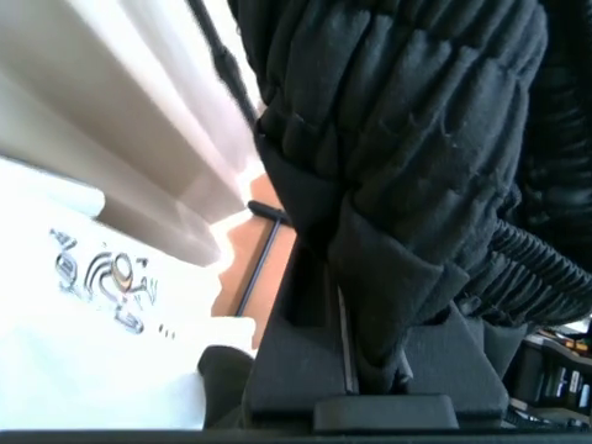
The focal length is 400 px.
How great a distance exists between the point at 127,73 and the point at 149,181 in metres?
0.33

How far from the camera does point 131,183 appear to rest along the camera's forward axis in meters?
0.84

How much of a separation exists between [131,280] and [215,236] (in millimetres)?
707

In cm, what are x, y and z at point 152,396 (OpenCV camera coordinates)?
(-11.5, 14.0, 33.0)

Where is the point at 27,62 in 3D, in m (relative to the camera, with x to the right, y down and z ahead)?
(-0.362, -0.217, 0.565)

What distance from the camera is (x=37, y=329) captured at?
1.045 ft

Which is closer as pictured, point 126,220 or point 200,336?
point 200,336

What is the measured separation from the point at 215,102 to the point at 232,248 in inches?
19.32

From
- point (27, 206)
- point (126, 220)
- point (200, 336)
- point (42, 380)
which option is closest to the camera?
point (42, 380)

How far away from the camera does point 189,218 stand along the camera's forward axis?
1.12m

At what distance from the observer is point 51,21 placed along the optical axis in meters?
0.53

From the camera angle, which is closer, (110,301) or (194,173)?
(110,301)

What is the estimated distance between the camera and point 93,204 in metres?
0.65

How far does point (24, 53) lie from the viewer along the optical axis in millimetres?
552

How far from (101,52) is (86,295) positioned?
35.9cm

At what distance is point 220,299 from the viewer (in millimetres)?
1276

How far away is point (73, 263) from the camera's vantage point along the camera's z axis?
477 millimetres

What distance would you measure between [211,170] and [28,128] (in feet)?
1.65

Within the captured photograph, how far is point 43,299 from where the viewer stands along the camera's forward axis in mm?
366

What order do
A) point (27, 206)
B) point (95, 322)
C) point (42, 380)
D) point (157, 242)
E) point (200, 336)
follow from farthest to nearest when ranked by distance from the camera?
point (157, 242), point (200, 336), point (27, 206), point (95, 322), point (42, 380)

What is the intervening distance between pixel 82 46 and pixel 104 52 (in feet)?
0.10

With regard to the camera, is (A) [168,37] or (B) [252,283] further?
(B) [252,283]

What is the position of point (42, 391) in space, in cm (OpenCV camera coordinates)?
(-15.9, 10.7, 26.3)
